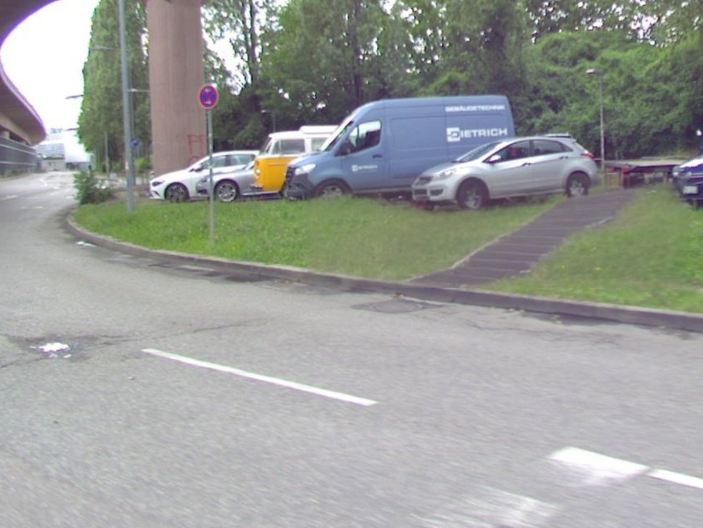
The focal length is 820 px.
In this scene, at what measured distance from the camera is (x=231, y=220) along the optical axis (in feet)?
61.3

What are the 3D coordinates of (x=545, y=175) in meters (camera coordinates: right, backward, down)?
(4.32, -17.85, -1.89)

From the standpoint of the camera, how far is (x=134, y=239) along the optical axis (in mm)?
17926

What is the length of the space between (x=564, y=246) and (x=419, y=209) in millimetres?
2571

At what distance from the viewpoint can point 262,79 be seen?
2419 inches

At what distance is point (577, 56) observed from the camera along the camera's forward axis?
42.4 metres

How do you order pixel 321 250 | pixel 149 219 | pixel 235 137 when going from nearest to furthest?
pixel 321 250 < pixel 149 219 < pixel 235 137

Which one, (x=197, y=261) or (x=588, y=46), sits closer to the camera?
(x=197, y=261)

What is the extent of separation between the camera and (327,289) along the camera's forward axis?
37.0 feet

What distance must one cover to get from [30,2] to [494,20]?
23.4m

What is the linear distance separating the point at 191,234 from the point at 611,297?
1063cm

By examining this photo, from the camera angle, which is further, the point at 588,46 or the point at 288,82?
the point at 288,82

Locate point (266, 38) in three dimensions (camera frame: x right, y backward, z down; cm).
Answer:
(-580, -5730, -1520)

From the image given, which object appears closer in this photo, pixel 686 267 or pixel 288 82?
pixel 686 267

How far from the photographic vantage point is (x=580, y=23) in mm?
48078

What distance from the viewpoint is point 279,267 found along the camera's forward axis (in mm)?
12678

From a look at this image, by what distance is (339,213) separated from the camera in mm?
16788

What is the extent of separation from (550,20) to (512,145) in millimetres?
36102

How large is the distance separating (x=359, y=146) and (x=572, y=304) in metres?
11.8

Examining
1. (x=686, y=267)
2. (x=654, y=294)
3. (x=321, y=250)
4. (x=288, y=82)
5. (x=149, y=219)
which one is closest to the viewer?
(x=654, y=294)

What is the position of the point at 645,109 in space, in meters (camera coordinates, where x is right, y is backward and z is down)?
(13.54, -36.05, -6.85)

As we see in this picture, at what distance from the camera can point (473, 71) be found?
149 ft

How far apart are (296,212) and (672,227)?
930 centimetres
